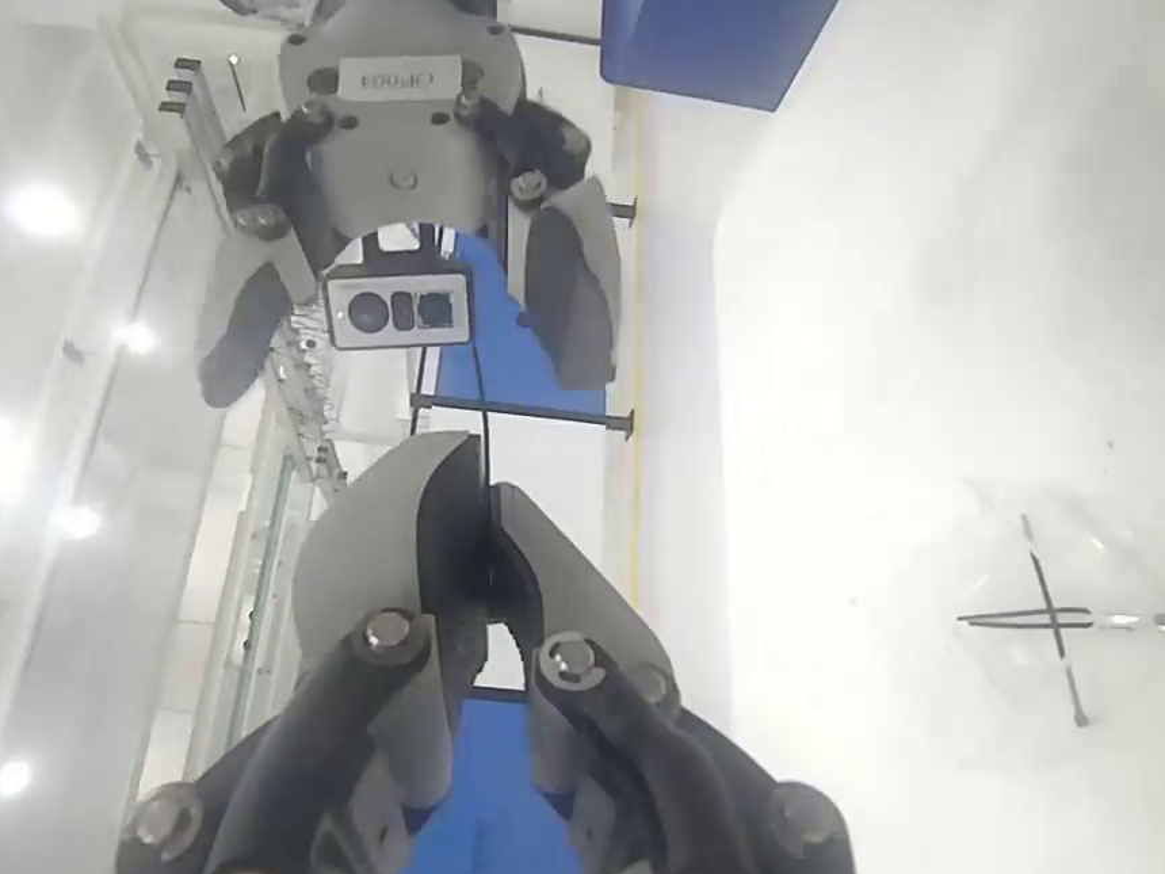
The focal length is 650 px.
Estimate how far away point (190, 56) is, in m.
4.449
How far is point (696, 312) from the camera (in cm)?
265.6
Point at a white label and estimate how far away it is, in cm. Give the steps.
Position in the image: (365, 79)
Edge pixels: (339, 78), (461, 78)
Size in the image = 461 - 339 = 122 px
Physical size ≈ 3.6 cm
Distance from the camera = focal length * physical size / size in the image = 650 * 3.6 / 122 = 19.2 cm
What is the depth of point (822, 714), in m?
0.433
